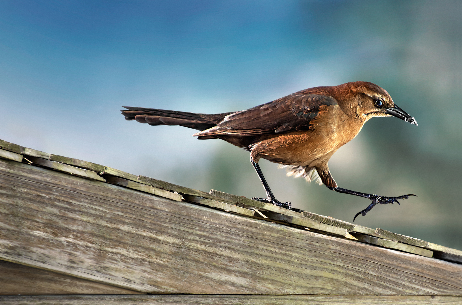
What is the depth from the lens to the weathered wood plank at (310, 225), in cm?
805.6
